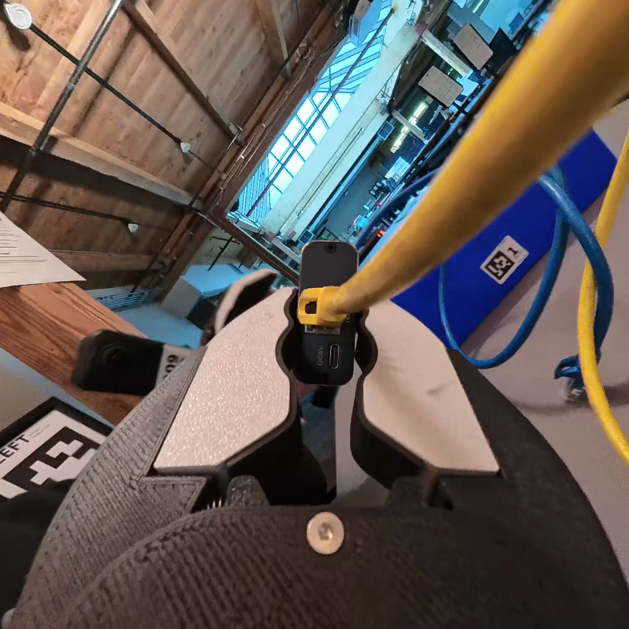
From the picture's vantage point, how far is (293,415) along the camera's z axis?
74mm

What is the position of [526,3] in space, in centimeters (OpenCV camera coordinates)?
(296.6, -432.8, 428.7)

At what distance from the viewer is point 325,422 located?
8.091 feet

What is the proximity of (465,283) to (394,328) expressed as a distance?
0.26 m

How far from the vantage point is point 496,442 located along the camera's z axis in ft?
0.22

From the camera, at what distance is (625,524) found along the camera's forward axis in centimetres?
12.9

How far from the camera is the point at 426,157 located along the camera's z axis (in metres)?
3.56

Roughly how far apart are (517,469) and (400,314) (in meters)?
0.06

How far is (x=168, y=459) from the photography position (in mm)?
66

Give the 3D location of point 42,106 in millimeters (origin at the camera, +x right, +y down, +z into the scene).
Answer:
(-2162, -1664, 2612)

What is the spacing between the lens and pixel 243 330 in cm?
10.1

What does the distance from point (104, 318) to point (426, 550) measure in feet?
3.55

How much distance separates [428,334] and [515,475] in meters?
0.04

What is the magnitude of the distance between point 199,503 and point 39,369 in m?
1.07

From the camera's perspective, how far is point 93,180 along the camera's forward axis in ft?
11.54

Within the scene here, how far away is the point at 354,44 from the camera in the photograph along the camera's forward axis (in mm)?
4858

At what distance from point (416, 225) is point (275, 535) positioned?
0.172ft

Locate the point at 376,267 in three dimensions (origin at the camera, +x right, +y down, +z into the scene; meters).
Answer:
(0.012, -0.009, 0.060)
